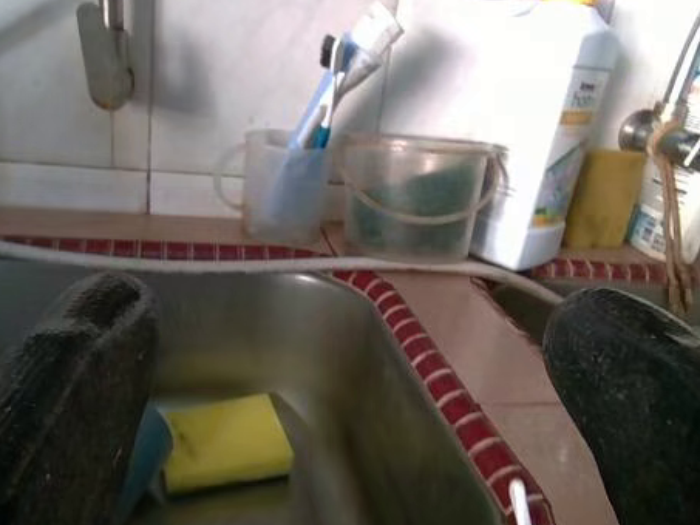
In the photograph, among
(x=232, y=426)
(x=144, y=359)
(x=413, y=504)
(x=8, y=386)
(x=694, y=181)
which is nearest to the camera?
(x=8, y=386)

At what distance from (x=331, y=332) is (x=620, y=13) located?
0.36 m

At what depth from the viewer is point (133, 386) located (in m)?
0.09

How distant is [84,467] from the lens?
6.9 centimetres

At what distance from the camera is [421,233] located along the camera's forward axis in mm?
438

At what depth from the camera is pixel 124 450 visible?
85 millimetres

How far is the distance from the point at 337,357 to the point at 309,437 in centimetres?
7.0

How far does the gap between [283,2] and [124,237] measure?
21.1 cm

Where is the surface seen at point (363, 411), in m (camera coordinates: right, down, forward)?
(0.009, 0.099, 0.418)

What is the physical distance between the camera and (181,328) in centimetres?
45.2

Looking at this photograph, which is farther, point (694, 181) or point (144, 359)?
point (694, 181)

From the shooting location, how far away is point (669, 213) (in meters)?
0.56

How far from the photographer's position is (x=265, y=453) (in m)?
0.45

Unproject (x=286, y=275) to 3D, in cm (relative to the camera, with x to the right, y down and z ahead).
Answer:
(-4.6, 0.9, 45.0)

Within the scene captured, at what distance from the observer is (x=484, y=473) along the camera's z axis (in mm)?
277

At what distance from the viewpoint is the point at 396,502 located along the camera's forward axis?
0.36m

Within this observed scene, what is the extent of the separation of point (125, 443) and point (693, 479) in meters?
0.07

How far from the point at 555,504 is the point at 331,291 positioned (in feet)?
0.76

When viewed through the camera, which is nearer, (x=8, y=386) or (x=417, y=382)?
(x=8, y=386)

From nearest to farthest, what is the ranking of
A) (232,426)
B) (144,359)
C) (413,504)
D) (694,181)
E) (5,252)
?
(144,359) < (413,504) < (5,252) < (232,426) < (694,181)

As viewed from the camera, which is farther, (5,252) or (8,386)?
(5,252)

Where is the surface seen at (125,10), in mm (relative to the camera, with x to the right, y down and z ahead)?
(-161, -182, 437)

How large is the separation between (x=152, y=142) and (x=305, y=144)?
12.8 centimetres
